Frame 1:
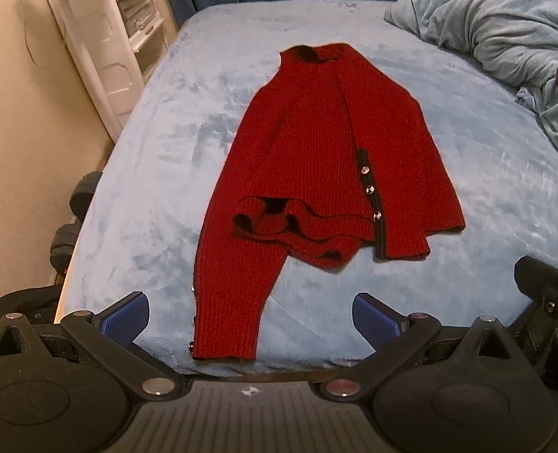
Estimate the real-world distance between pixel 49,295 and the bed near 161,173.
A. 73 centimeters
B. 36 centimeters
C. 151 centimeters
B
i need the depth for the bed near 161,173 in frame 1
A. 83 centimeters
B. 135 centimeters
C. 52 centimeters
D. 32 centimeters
C
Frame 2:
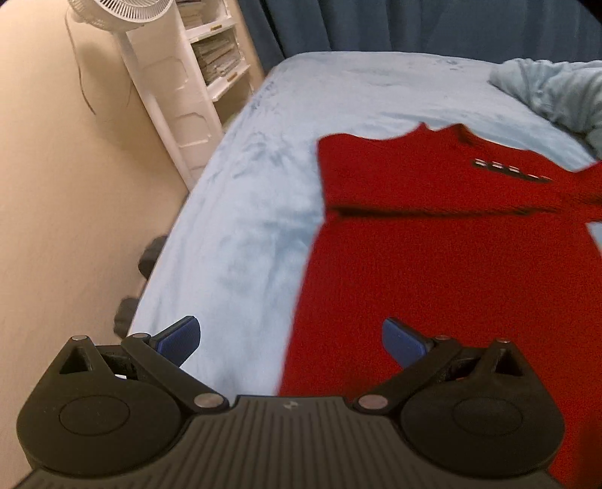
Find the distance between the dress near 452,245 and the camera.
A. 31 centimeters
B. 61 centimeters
A
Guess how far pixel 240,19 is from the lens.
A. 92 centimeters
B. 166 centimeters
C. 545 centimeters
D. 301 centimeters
A
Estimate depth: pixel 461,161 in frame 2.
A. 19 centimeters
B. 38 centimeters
B
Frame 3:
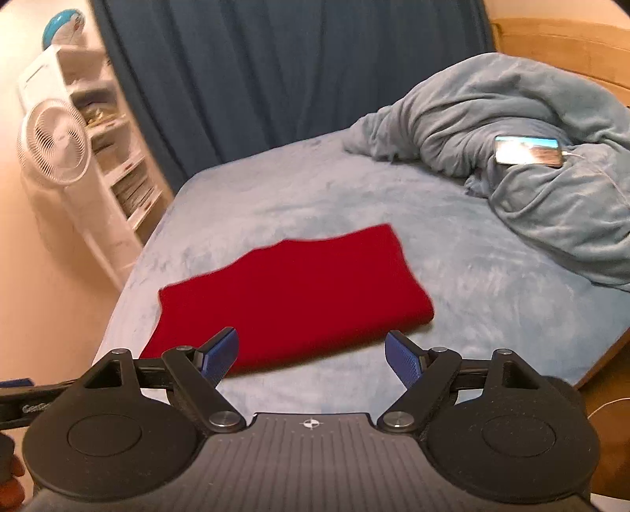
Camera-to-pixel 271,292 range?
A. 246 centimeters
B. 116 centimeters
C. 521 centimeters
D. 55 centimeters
D
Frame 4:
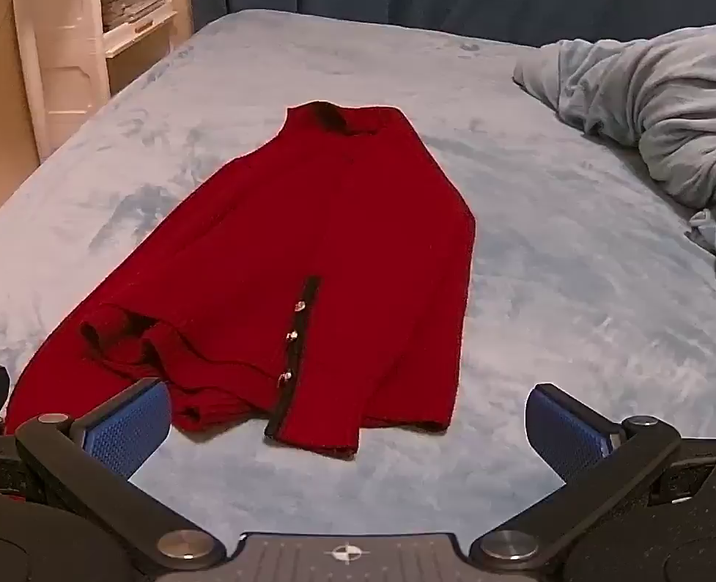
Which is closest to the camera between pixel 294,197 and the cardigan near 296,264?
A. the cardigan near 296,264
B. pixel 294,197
A
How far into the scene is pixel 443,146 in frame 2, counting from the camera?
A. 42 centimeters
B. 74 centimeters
A
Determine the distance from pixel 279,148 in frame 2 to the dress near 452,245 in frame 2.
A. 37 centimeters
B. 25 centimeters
A
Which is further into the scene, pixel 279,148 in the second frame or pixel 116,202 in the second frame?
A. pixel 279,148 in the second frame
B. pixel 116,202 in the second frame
B
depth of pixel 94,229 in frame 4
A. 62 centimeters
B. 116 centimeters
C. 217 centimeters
A
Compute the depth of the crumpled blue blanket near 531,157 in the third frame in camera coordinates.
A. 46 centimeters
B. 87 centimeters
A
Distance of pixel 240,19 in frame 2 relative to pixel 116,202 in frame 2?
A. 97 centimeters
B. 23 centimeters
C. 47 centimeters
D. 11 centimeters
A
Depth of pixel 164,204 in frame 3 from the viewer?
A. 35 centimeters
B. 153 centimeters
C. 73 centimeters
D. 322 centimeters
B
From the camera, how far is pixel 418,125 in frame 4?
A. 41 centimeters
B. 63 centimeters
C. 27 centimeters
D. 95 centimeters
D
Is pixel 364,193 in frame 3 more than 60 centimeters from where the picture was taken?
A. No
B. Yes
B
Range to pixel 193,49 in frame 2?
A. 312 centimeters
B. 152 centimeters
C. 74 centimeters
C
